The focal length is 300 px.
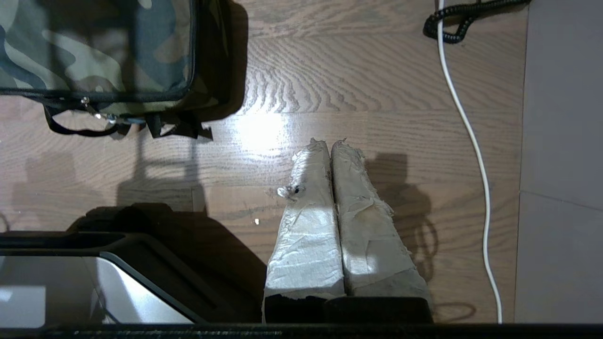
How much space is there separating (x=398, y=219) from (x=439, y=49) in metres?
0.312

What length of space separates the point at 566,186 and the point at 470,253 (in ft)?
0.638

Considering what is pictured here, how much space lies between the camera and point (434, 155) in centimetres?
55.1

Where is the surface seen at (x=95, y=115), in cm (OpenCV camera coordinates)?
(-28.8, -7.9, 41.9)

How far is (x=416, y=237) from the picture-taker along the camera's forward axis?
0.569 m

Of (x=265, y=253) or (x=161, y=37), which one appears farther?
(x=265, y=253)

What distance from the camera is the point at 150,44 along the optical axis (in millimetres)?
383

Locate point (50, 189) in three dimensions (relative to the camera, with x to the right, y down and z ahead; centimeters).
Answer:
(-48.9, 3.5, 58.4)

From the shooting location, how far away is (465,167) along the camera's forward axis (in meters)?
0.552

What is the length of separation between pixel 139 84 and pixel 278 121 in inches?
9.25

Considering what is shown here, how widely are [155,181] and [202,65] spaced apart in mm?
274

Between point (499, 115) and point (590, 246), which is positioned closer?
point (590, 246)

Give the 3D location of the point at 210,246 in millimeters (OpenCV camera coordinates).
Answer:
(-176, 143, 581)

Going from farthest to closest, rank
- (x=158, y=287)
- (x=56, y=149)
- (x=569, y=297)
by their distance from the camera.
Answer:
(x=56, y=149), (x=569, y=297), (x=158, y=287)

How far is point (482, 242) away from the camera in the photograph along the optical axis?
1.858 ft

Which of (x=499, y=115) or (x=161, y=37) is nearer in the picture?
(x=161, y=37)

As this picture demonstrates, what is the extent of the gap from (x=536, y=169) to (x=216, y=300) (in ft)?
1.799

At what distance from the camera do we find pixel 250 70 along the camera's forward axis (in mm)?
548

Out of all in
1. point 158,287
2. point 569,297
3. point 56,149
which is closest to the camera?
point 158,287

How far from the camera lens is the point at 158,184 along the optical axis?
1.879 ft

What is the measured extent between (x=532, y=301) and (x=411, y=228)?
0.788 ft

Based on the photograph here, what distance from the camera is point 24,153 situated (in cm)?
57.9

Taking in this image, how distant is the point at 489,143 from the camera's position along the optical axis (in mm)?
546
